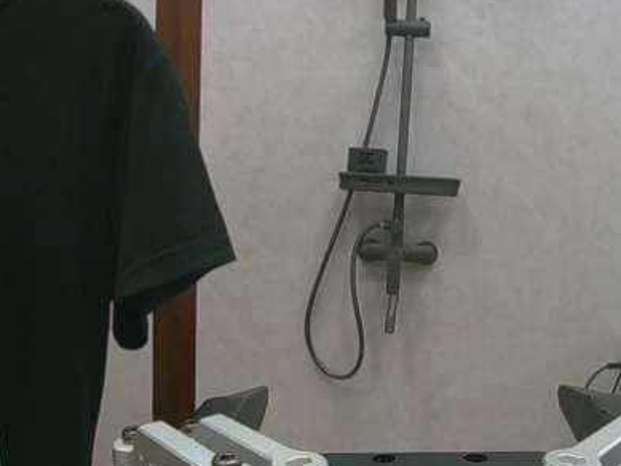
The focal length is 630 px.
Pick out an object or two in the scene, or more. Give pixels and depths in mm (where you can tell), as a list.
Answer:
- black shower fitting (388, 150): 1525 mm
- garment (77, 246)

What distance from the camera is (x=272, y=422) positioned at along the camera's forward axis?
161.7 centimetres

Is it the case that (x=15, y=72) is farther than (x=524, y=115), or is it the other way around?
(x=524, y=115)

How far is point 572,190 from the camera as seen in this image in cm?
144.3

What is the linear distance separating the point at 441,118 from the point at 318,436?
85.4cm

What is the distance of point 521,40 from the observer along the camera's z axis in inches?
57.07

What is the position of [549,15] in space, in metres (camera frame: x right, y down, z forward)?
(0.561, -0.512, 1.433)

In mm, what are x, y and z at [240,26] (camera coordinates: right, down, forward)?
(-168, -505, 1582)

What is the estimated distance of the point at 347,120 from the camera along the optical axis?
154.1 centimetres

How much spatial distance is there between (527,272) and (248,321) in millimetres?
707

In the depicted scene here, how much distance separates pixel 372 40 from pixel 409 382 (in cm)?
84.2

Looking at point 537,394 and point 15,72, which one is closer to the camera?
point 15,72

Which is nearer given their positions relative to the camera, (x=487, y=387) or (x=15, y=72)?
(x=15, y=72)

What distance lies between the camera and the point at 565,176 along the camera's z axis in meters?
1.445

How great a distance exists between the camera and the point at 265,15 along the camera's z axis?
5.144 feet

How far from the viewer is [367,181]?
1405 millimetres

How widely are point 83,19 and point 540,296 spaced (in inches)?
49.20

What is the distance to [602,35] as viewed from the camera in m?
1.412
